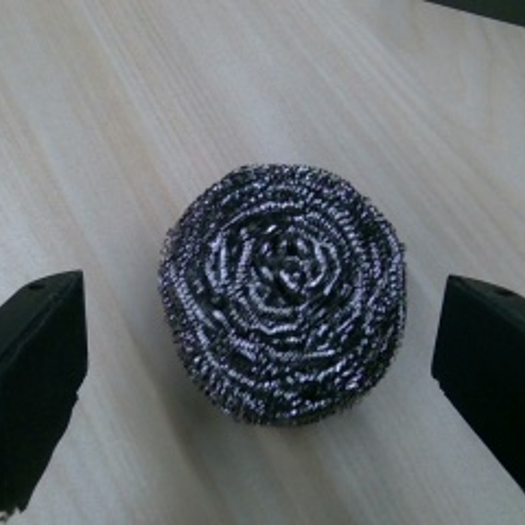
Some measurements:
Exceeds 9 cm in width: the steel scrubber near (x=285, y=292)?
Nope

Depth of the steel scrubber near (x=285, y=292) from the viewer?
10.1 cm

